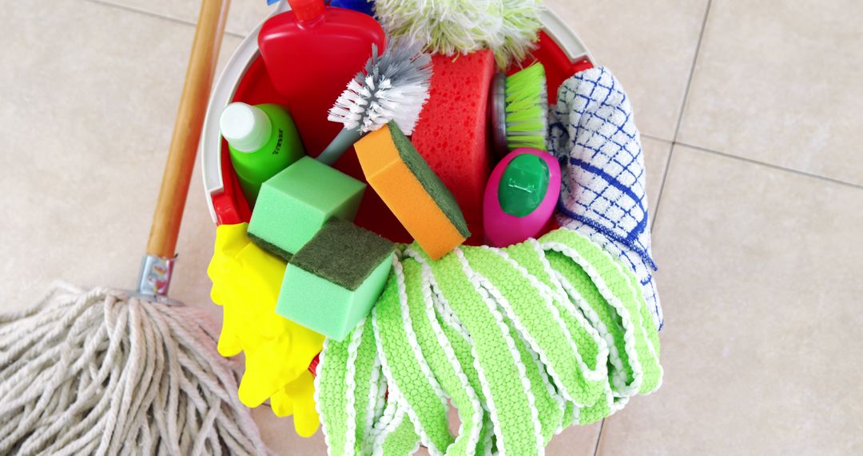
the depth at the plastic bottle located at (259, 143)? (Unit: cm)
About 70.2 cm from the camera.
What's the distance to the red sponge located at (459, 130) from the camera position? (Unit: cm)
73.1 cm, roughly.
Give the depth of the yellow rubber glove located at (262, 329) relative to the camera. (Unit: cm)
Roughly 67.7 cm.
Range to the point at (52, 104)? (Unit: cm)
99.8 cm.
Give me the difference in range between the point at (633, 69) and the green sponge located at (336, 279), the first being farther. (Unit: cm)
Estimated 38.3 cm.
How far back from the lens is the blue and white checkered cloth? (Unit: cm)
Its depth is about 72.1 cm.
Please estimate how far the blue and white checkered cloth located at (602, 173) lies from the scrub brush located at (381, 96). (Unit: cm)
Approximately 19.7 cm.
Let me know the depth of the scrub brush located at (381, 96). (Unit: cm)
It's roughly 63.1 cm from the lens.
